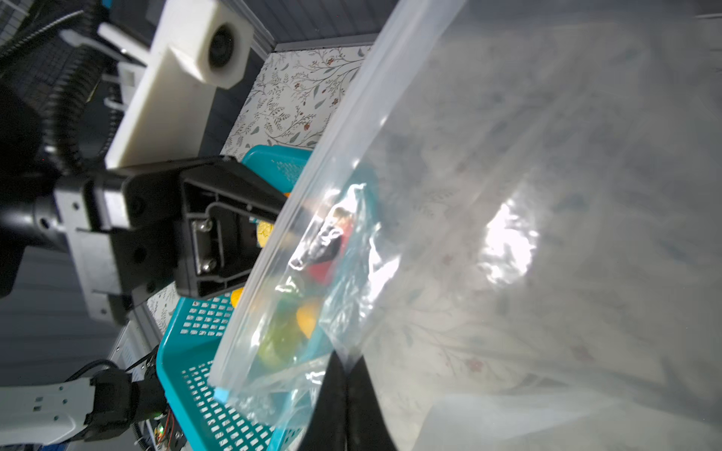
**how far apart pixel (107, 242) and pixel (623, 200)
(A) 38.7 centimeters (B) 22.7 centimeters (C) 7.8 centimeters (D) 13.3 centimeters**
A

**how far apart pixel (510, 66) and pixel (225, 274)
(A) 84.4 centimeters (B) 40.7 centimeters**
B

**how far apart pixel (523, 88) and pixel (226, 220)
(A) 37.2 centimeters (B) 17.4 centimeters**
A

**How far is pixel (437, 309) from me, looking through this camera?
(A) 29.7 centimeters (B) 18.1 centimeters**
A

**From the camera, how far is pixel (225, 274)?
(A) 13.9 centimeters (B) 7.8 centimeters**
A

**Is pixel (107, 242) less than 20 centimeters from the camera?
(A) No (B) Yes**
B

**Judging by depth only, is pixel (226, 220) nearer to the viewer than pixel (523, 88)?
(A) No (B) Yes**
B

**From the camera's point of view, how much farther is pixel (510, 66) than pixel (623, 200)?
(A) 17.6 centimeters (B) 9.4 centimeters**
B

